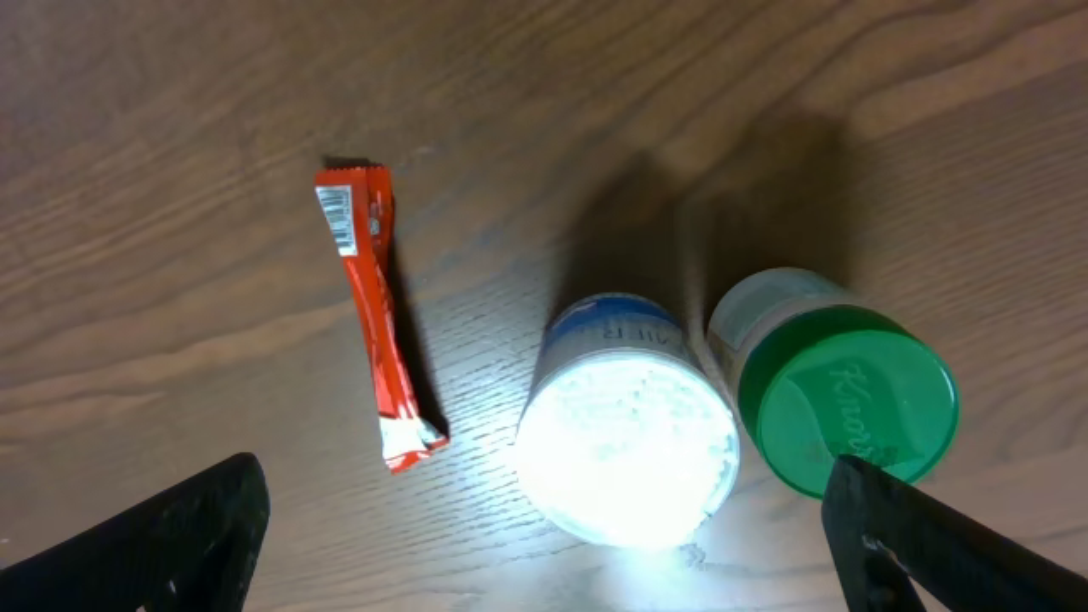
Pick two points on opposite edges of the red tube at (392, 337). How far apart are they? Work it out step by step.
True size ≈ 15.1 cm
Edge pixels: (347, 161), (423, 458)
Size in pixels = √((423 - 347)² + (458 - 161)²) = 307 px
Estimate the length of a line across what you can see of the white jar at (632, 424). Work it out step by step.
True size ≈ 7.5 cm
Edge pixels: (529, 393), (738, 457)
Size in pixels = √((738 - 529)² + (457 - 393)²) = 219 px
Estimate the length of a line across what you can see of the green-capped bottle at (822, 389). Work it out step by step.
True size ≈ 6.3 cm
Edge pixels: (769, 463), (879, 312)
Size in pixels = √((879 - 769)² + (463 - 312)²) = 187 px
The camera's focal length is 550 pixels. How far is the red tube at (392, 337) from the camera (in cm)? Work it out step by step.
Distance from the camera = focal length · true size / size in pixels = 550 · 15.1 / 307 = 27.1 cm
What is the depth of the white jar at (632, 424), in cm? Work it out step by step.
Distance from the camera = focal length · true size / size in pixels = 550 · 7.5 / 219 = 18.8 cm
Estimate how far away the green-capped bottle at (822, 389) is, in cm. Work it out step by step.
Distance from the camera = focal length · true size / size in pixels = 550 · 6.3 / 187 = 18.5 cm
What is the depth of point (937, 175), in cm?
23.7
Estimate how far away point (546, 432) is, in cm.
19.4
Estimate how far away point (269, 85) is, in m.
0.248
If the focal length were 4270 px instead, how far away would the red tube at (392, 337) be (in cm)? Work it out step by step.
Distance from the camera = focal length · true size / size in pixels = 4270 · 15.1 / 307 = 210.0 cm
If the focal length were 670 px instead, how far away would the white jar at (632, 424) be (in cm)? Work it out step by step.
Distance from the camera = focal length · true size / size in pixels = 670 · 7.5 / 219 = 22.9 cm
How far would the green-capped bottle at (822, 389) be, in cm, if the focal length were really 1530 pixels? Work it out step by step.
Distance from the camera = focal length · true size / size in pixels = 1530 · 6.3 / 187 = 51.5 cm
